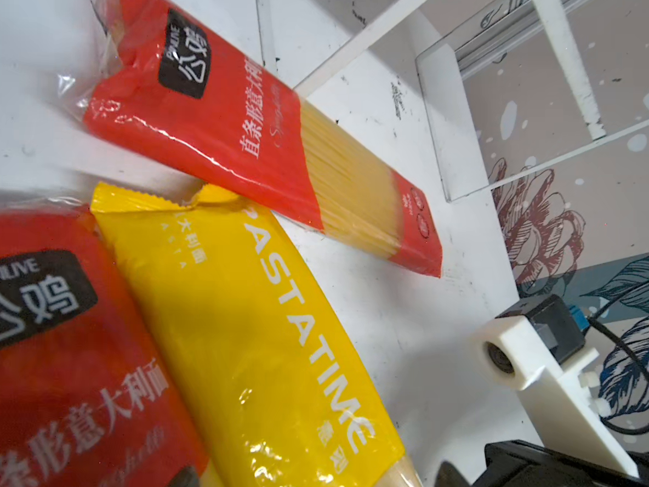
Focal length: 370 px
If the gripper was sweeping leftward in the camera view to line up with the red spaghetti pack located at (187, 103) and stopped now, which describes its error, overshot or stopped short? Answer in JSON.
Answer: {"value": "stopped short"}
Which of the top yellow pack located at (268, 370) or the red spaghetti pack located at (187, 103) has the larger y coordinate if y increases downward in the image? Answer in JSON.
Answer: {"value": "the top yellow pack"}
